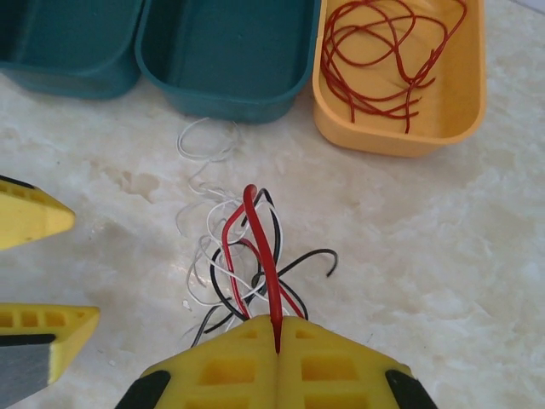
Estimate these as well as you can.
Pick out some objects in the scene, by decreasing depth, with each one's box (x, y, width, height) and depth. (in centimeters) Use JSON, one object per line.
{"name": "teal plastic bin", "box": [135, 0, 185, 123], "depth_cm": 37.7}
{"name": "teal plastic bin", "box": [0, 0, 143, 99], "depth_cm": 36.9}
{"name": "yellow plastic bin", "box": [313, 0, 173, 157], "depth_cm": 35.2}

